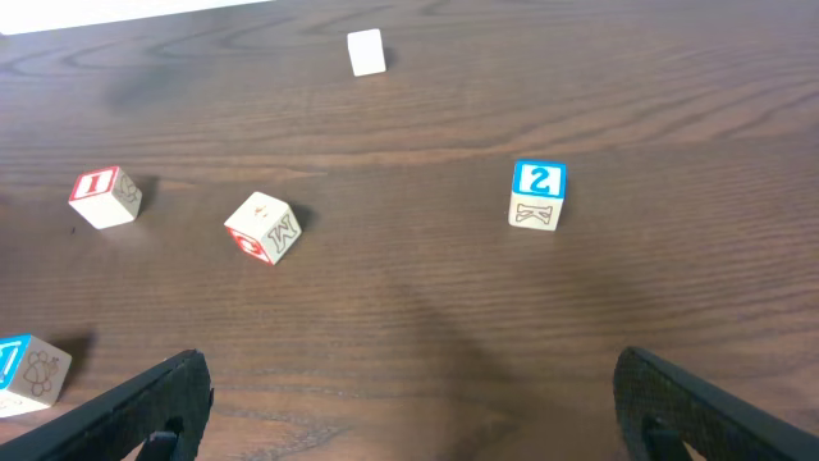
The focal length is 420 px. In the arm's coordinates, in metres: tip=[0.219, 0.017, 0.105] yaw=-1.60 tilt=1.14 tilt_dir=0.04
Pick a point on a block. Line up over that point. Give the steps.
Block: pixel (106, 196)
Going straight down, the gripper lands: below the picture
Error right in the picture ≈ -0.223 m
Error up in the picture ≈ 0.167 m
Picture right, in the arm's axes = (cos(yaw), sin(yaw)) = (cos(-1.60), sin(-1.60)) = (-0.029, -1.000)
Picture up, in the arm's axes = (-sin(yaw), cos(yaw)) = (1.000, -0.029)
Move = error right * picture right + error up * picture up = -0.223 * (-0.029, -1.000) + 0.167 * (1.000, -0.029) = (0.173, 0.218) m
Target = tip + move = (0.219, 0.017) + (0.173, 0.218) = (0.392, 0.235) m
Length of the move = sqrt(0.173^2 + 0.218^2) = 0.278 m
Already lined up (within 0.02 m)? 0.278 >= 0.02, so no
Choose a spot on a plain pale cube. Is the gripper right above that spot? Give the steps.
Plain pale cube: pixel (365, 46)
Going straight down, the gripper lands: below the picture
Error right in the picture ≈ -0.052 m
Error up in the picture ≈ 0.344 m
Picture right, in the arm's axes = (cos(yaw), sin(yaw)) = (cos(-1.60), sin(-1.60)) = (-0.029, -1.000)
Picture up, in the arm's axes = (-sin(yaw), cos(yaw)) = (1.000, -0.029)
Move = error right * picture right + error up * picture up = -0.052 * (-0.029, -1.000) + 0.344 * (1.000, -0.029) = (0.346, 0.042) m
Target = tip + move = (0.219, 0.017) + (0.346, 0.042) = (0.565, 0.059) m
Length of the move = sqrt(0.346^2 + 0.042^2) = 0.349 m
Lined up (within 0.02 m)? 0.349 >= 0.02, so no
